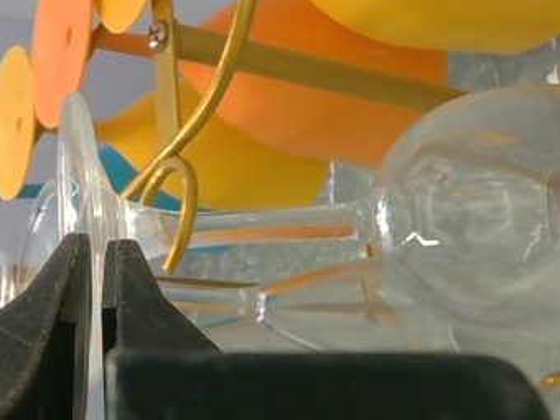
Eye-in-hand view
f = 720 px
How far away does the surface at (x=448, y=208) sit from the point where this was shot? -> Looking through the camera, the surface at (x=448, y=208) is about 210 mm away.
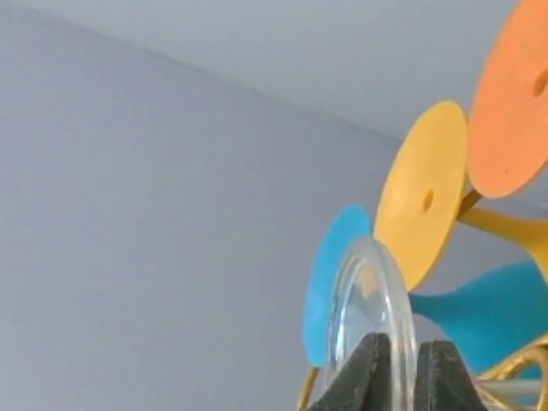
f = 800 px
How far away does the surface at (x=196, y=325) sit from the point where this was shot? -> Looking through the camera, the surface at (x=196, y=325) is about 758 mm away.
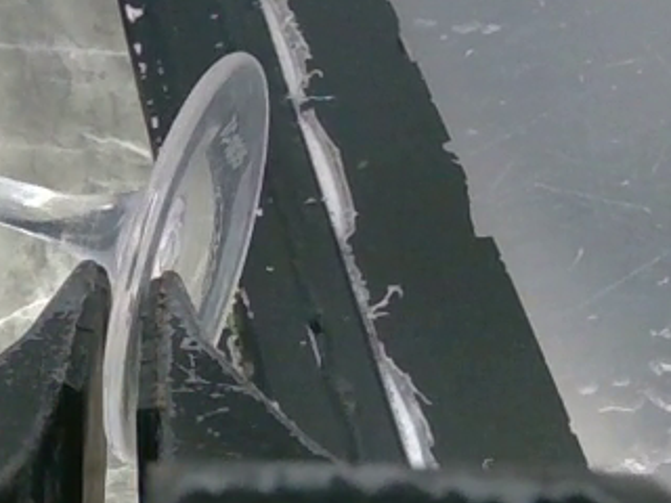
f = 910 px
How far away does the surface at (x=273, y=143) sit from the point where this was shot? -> Looking through the camera, the surface at (x=273, y=143) is about 370 mm away.
